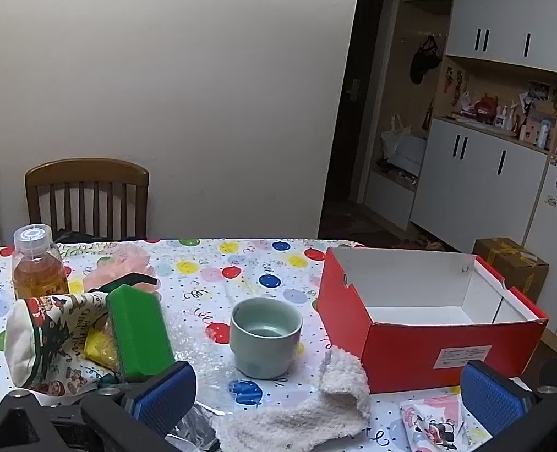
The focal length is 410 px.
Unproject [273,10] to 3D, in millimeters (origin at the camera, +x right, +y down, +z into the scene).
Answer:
(-39, -783, 1355)

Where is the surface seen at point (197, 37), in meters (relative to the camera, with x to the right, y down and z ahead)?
(-0.292, -0.653, 1.303)

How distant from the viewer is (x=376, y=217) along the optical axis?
3.390m

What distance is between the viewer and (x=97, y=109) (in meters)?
1.270

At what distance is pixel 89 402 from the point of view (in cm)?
8.6

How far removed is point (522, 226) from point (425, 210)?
0.855m

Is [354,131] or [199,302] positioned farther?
[354,131]

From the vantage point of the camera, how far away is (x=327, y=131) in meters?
1.622

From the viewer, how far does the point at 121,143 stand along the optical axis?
1346mm

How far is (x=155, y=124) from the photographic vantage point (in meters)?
1.369

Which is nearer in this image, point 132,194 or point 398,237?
point 132,194

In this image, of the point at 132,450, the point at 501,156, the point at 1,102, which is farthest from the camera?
the point at 501,156

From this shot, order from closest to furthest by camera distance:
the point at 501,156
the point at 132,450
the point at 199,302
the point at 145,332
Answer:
the point at 132,450 → the point at 145,332 → the point at 199,302 → the point at 501,156

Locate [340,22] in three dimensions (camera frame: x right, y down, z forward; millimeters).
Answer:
(217, -796, 1455)

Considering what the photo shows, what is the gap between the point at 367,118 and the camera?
3374mm

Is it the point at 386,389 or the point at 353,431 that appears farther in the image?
the point at 386,389

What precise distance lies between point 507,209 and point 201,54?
185.5cm

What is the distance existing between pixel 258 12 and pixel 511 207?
1737mm

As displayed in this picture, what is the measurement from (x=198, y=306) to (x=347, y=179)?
310.9 centimetres

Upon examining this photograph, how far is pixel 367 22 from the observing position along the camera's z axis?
122.30 inches

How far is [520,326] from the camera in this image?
0.465 metres

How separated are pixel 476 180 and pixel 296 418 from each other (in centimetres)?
236.4

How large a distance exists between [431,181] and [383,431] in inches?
101.85
